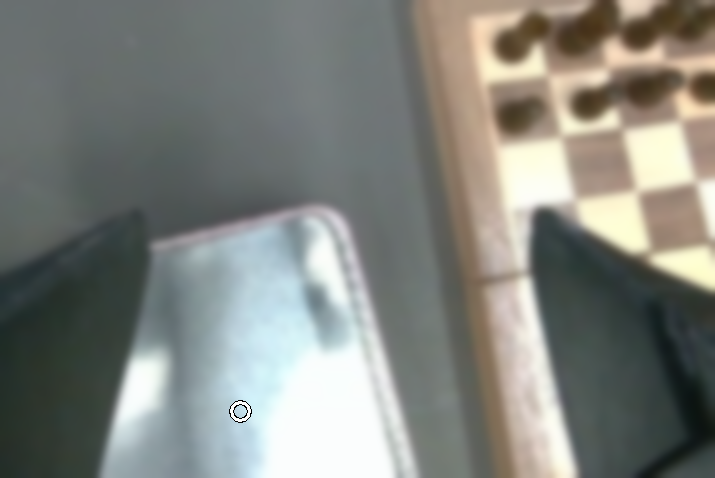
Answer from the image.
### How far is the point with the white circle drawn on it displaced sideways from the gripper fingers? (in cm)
Left by 4.2 cm.

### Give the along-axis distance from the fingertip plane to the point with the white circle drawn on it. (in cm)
~1.4 cm.

